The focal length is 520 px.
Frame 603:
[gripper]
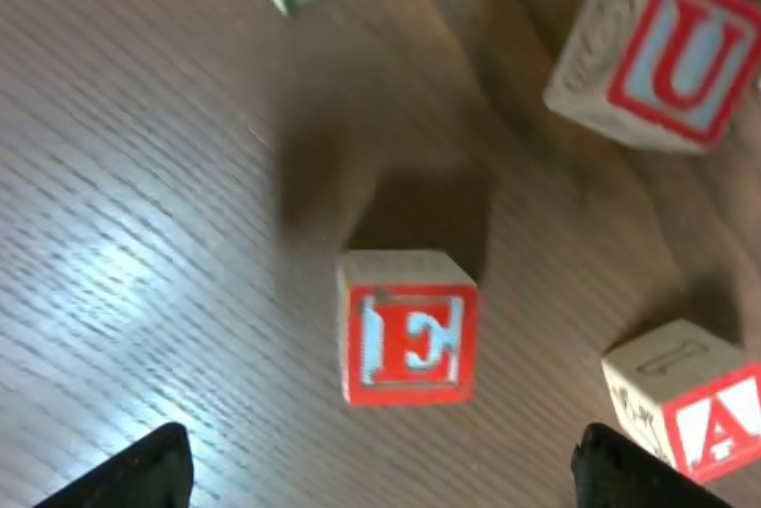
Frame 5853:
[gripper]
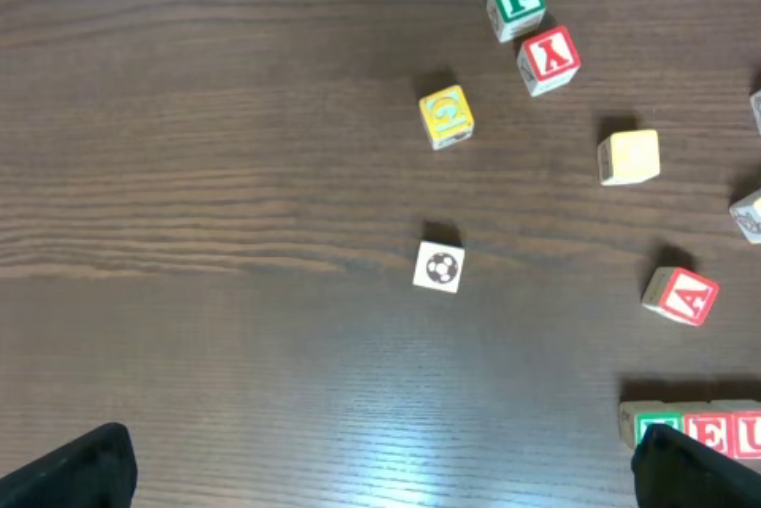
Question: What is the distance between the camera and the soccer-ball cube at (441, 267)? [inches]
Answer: 13.8

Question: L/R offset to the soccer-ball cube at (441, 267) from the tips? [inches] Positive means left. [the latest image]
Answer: -1.7

